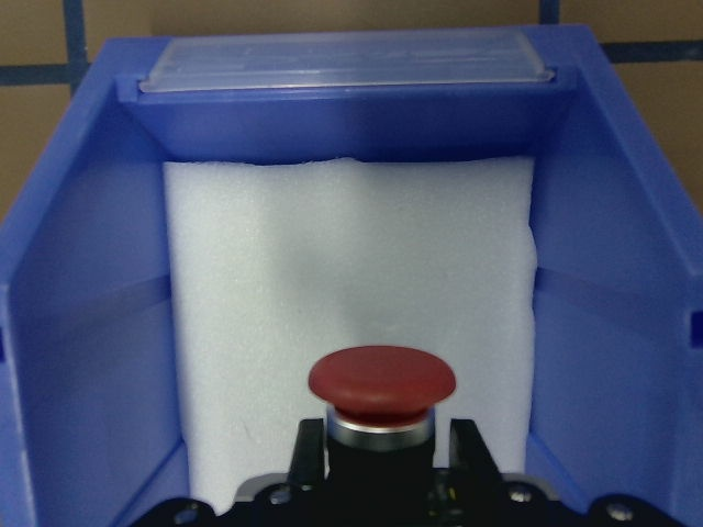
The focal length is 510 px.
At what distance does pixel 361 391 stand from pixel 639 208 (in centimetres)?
10.7

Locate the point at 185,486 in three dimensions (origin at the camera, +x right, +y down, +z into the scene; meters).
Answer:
(-0.082, 0.107, 0.243)

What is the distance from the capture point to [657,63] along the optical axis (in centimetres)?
25.0

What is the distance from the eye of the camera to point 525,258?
9.04 inches

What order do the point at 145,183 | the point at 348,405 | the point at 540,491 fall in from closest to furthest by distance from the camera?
the point at 540,491 < the point at 348,405 < the point at 145,183

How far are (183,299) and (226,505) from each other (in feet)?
0.337

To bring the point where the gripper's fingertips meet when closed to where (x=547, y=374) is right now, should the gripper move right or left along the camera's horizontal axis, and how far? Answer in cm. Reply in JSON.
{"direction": "right", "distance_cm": 7.3}

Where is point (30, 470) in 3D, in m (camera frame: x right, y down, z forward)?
(-0.103, 0.066, 0.160)

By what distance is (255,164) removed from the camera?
0.754ft

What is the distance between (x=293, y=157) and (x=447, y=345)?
11.0 cm

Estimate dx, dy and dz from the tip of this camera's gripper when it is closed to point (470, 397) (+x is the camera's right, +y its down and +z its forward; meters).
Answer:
(0.042, 0.005, 0.077)

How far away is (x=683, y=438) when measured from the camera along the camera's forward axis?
0.508 ft

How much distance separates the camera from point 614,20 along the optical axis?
248mm

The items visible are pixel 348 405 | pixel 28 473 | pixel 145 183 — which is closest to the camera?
pixel 348 405

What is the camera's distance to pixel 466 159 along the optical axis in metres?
0.228

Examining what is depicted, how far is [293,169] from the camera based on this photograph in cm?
22.4

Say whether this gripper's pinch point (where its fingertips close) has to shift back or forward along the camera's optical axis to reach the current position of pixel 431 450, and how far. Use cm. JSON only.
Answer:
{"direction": "back", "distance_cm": 2.3}

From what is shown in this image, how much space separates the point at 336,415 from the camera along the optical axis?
142mm

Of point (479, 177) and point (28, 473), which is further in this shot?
point (479, 177)

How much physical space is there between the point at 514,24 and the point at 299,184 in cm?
13.4

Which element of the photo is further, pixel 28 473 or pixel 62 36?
pixel 62 36

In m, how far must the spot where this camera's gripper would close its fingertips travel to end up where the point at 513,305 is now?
0.101

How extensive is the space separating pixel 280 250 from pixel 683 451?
0.541 feet

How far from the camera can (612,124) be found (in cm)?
17.2

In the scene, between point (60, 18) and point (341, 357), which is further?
point (60, 18)

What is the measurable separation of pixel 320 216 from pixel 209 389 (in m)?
0.096

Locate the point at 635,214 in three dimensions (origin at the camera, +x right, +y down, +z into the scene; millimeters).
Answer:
(91, -16, 165)
